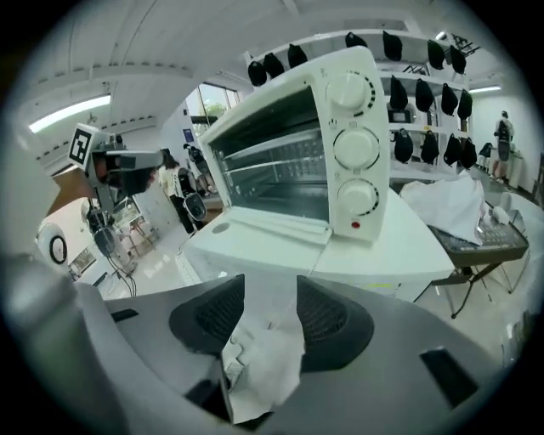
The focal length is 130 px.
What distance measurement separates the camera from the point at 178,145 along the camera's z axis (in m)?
3.063

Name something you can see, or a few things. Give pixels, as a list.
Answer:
- oven (298,161)
- lowered door (268,222)

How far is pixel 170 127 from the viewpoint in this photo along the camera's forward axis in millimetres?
2750

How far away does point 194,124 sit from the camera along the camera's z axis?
3.644 meters

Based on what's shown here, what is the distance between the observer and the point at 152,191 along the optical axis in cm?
236.7

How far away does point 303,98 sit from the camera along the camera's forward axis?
0.479 feet
